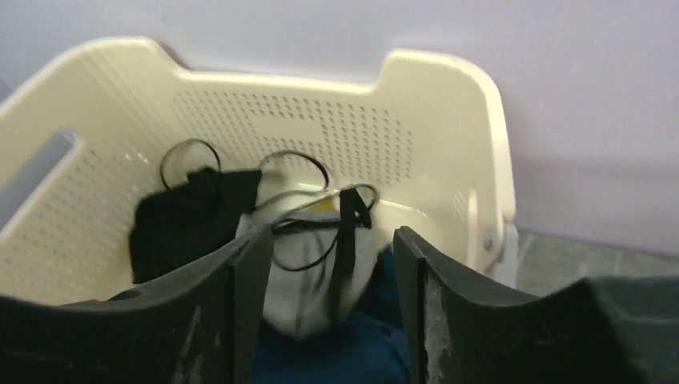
- Tell me how far the end effector's fingertips are from the black mask-like cloth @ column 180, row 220. (in centimetres) Leave out the unit.
= 28.4
